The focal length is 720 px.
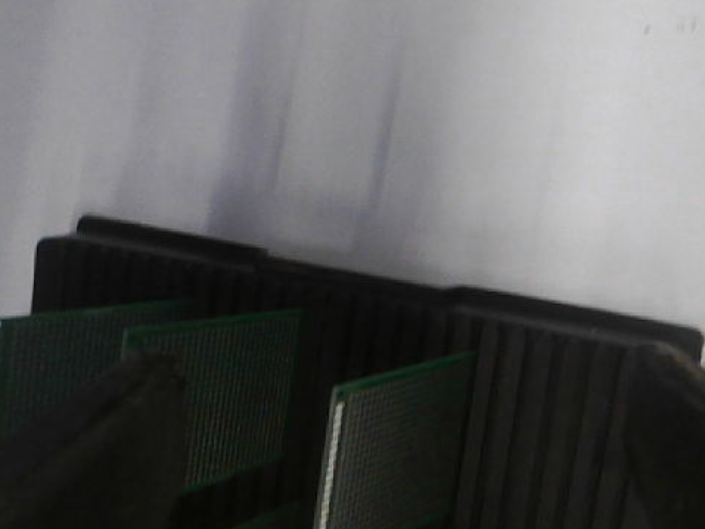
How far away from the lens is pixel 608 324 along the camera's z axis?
27.2 cm

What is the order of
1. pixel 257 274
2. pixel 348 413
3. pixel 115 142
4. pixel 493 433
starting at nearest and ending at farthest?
pixel 348 413 → pixel 493 433 → pixel 257 274 → pixel 115 142

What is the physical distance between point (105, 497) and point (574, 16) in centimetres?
25.6

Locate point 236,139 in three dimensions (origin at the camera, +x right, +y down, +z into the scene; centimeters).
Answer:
(-5.0, -5.5, 31.7)

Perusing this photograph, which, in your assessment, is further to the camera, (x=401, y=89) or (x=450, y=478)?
(x=401, y=89)

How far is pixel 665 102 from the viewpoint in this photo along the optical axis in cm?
27.1

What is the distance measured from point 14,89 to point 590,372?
0.921 ft

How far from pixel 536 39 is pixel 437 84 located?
0.142 feet

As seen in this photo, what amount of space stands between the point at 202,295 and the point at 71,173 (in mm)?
100

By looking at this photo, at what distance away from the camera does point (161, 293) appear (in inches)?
11.60

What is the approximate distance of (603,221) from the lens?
27.7 cm

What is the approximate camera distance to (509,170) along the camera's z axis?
0.942 feet

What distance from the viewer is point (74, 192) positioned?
0.337 meters

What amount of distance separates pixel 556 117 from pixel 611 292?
0.072 m

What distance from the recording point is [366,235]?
0.303 m

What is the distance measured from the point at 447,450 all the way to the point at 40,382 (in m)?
0.135

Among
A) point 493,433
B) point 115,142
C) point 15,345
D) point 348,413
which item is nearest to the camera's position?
point 348,413

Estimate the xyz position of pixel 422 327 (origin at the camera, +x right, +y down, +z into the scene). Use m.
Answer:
(0.025, 0.023, 0.263)

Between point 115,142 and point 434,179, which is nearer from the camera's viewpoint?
point 434,179

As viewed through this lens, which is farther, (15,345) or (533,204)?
(533,204)

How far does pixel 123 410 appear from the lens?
0.314ft

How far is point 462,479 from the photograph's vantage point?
10.26 inches

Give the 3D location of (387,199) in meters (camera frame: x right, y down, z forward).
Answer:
(0.014, -0.027, 0.300)
